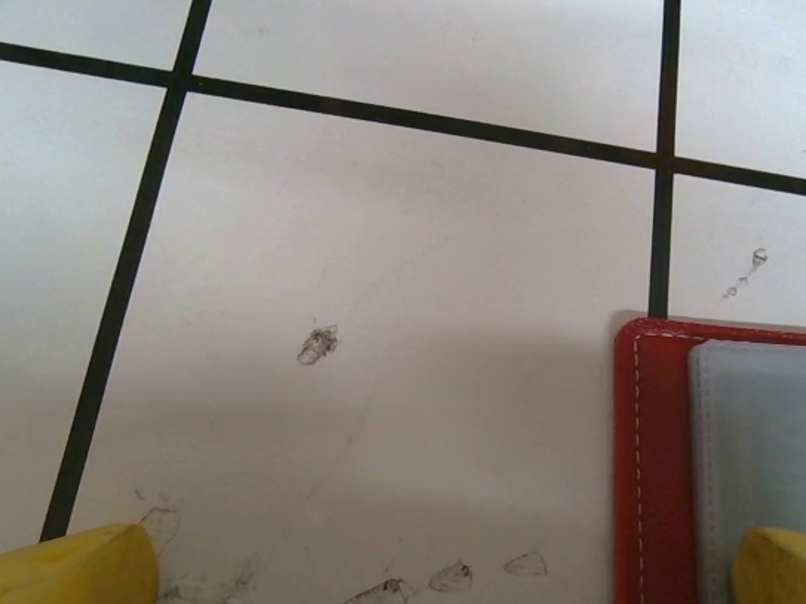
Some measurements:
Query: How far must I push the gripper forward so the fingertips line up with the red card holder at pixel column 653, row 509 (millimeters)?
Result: About 11 mm, forward only.
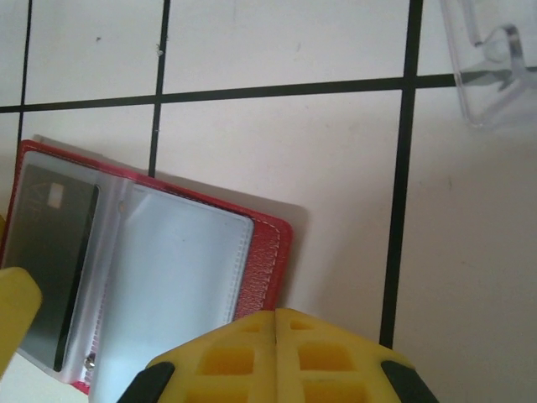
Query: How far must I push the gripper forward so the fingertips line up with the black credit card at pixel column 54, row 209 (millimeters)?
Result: About 67 mm, forward only.
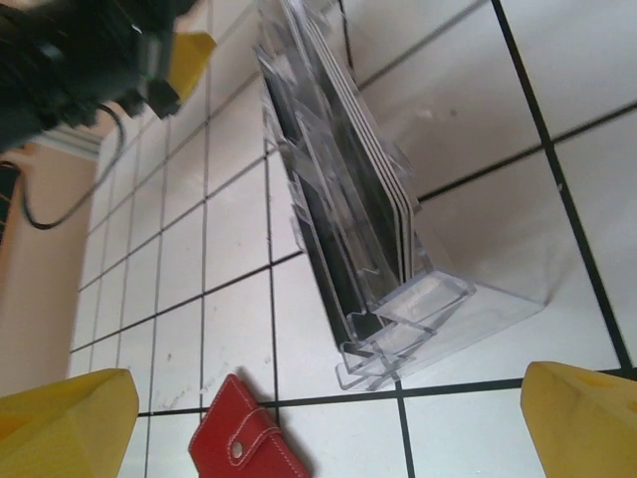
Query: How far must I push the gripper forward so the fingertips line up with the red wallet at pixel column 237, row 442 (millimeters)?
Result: About 104 mm, forward only.
